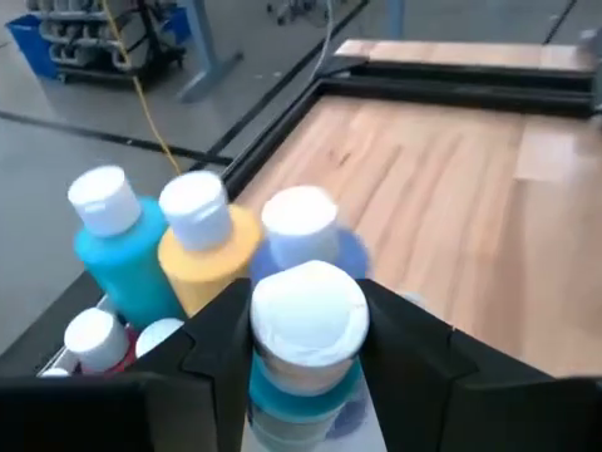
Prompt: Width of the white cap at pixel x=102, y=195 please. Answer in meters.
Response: Something like 0.026 meters.

